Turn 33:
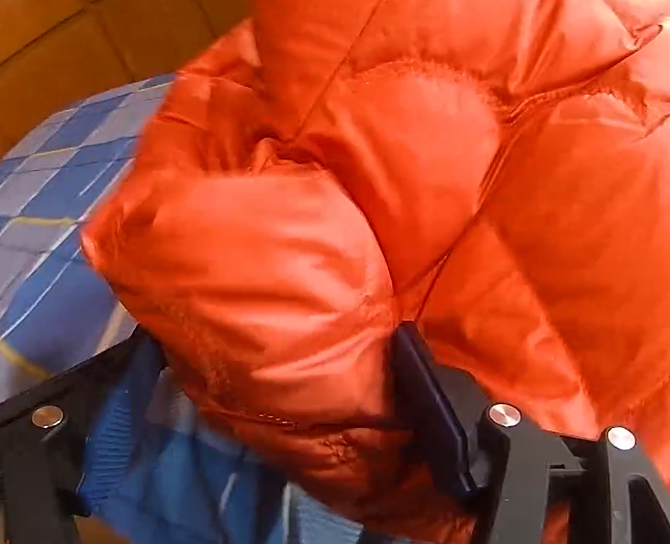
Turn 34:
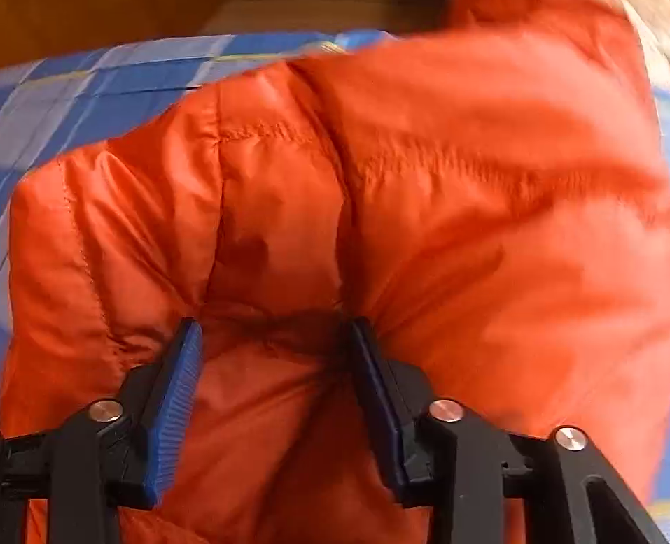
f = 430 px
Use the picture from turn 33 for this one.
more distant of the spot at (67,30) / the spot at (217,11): the spot at (217,11)
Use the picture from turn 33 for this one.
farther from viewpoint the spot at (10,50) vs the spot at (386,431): the spot at (10,50)
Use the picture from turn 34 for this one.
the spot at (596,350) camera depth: 0.100 meters
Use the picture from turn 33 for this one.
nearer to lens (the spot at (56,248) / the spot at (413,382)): the spot at (413,382)
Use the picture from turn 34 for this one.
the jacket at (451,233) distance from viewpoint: 0.112 meters
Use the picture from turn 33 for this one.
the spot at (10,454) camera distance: 0.055 meters
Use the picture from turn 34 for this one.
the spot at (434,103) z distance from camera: 0.116 meters
